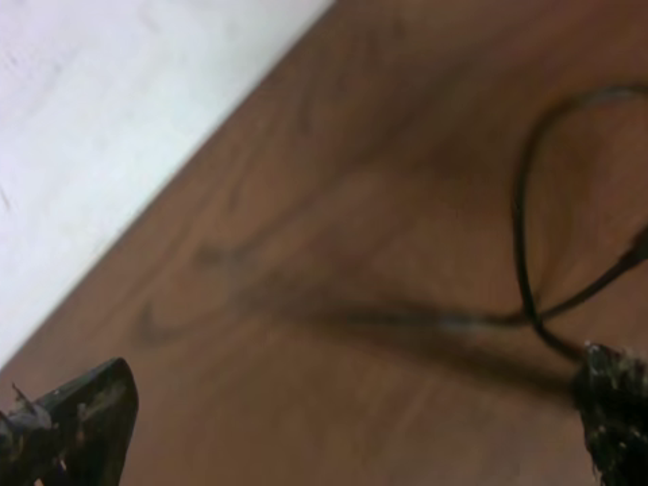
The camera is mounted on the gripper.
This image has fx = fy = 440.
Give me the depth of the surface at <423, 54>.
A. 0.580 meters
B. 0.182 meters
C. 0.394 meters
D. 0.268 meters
D
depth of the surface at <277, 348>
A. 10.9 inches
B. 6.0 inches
A
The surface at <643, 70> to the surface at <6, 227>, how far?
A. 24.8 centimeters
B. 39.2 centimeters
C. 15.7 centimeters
B
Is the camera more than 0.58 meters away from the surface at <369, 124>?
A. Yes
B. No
B
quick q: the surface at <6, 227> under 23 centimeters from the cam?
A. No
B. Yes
A
